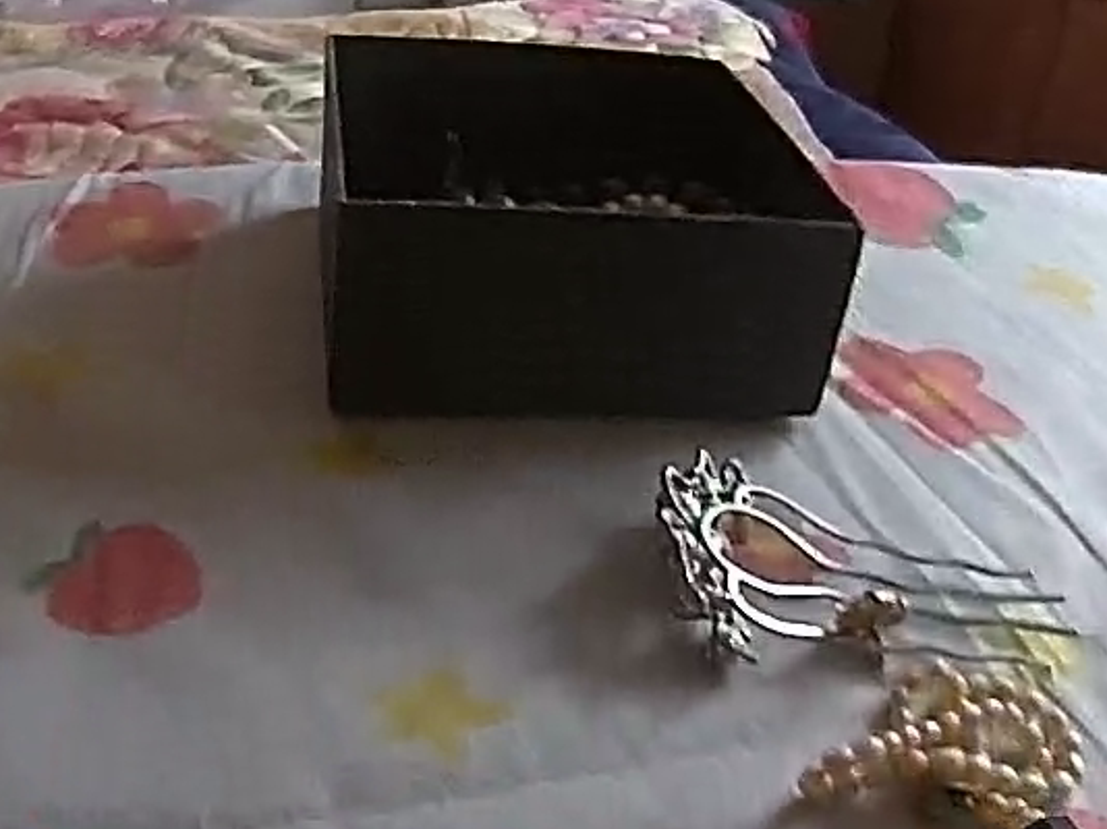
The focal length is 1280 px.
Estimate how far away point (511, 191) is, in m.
0.39
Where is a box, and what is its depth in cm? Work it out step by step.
Position in the image: (459, 311)
Edges: (320, 225), (859, 232)
Span in pixels = √((859 - 320)² + (232 - 225)²) = 539 px
Actual span ≈ 12.6 cm
Depth = focal length · actual span / span in pixels = 1280 · 12.6 / 539 = 29.9 cm
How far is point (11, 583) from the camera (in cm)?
24.8
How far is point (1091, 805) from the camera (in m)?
0.23
